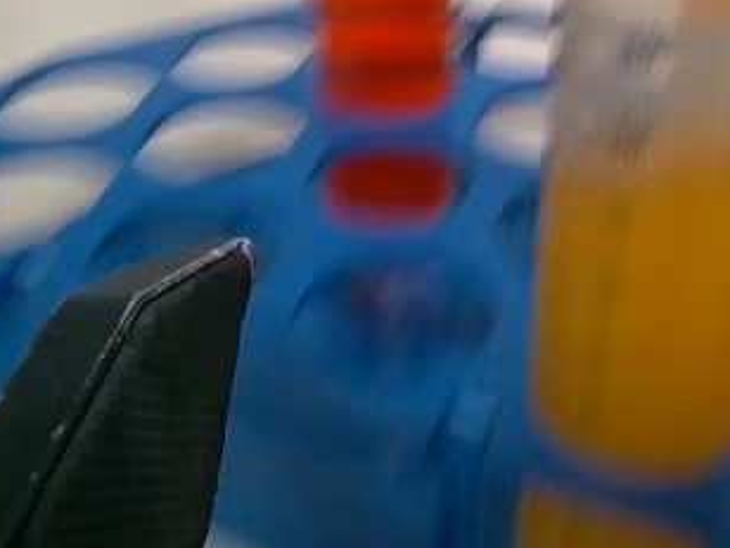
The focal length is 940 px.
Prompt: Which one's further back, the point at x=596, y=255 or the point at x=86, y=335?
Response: My answer is the point at x=596, y=255.

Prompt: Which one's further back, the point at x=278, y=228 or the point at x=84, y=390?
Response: My answer is the point at x=278, y=228.

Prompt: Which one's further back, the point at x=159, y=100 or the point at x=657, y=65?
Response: My answer is the point at x=159, y=100.

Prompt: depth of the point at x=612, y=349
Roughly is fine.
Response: Looks like 10 cm.

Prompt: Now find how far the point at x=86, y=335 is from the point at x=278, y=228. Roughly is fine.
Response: ~9 cm

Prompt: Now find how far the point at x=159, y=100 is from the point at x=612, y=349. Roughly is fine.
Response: About 14 cm apart.

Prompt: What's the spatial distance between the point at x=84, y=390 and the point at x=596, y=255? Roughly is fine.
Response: Around 5 cm.

